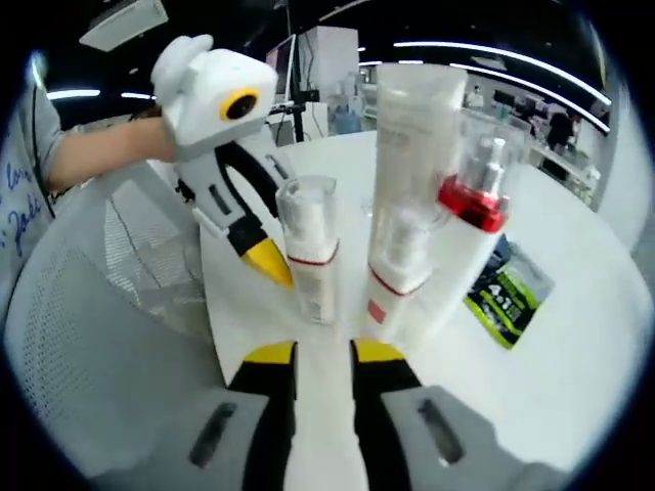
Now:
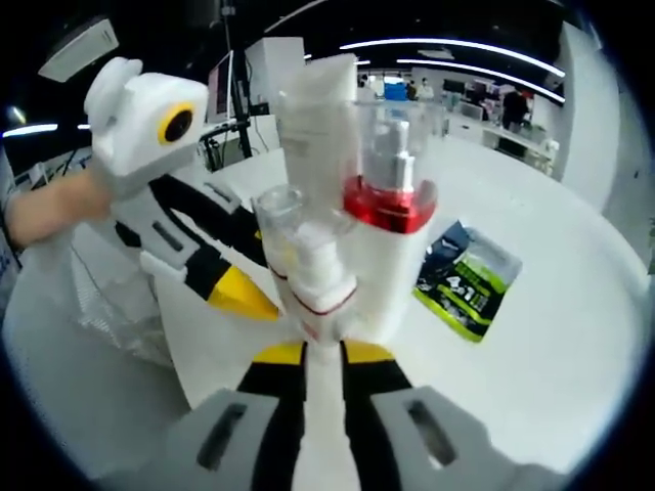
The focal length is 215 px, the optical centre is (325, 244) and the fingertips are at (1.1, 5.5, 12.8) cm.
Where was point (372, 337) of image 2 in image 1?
[426, 327]
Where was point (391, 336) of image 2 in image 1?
[439, 329]
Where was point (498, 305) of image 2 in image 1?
[530, 319]
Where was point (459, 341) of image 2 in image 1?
[493, 345]
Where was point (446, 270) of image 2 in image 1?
[490, 278]
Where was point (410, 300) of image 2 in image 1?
[460, 299]
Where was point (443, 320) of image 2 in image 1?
[482, 323]
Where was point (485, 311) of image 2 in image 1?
[518, 322]
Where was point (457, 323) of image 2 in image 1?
[494, 328]
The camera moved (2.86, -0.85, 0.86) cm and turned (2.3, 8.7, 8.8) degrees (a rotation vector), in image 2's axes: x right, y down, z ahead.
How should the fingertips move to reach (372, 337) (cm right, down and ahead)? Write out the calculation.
Match in image 1: (426, 327)
Lens distortion: too large to triangulate
Estimated depth ≈ 13.4 cm
Right of the camera ≈ 3.2 cm
Down from the camera ≈ 6.3 cm
From the fingertips = (right, down, depth) - fingertips = (3.2, 6.3, 13.4) - (1.1, 5.5, 12.8) = (2.1, 0.8, 0.6) cm
Would closing now pinch that exact spot? maybe
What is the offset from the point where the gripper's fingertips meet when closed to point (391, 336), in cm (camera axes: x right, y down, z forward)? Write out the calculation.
Match in image 1: (439, 329)
Lens distortion: too large to triangulate
Estimated depth ≈ 14.9 cm
Right of the camera ≈ 5.1 cm
Down from the camera ≈ 7.1 cm
From the fingertips = (right, down, depth) - fingertips = (5.1, 7.1, 14.9) - (1.1, 5.5, 12.8) = (4.0, 1.6, 2.1) cm
Would closing now pinch that exact spot? no
